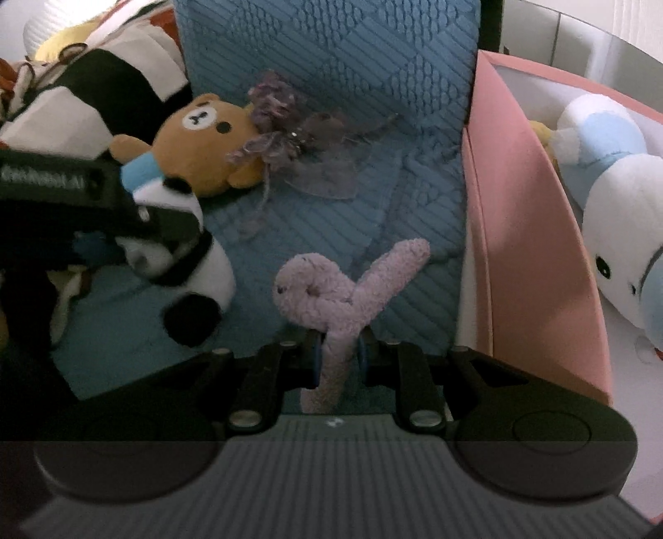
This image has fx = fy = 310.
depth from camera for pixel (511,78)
about 210 millimeters
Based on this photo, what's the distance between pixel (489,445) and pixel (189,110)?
about 305 millimeters
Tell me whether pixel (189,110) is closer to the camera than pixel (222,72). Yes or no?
yes
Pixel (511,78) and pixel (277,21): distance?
about 253 millimeters
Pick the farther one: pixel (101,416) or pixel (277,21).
pixel (277,21)
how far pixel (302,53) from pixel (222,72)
about 114 millimeters
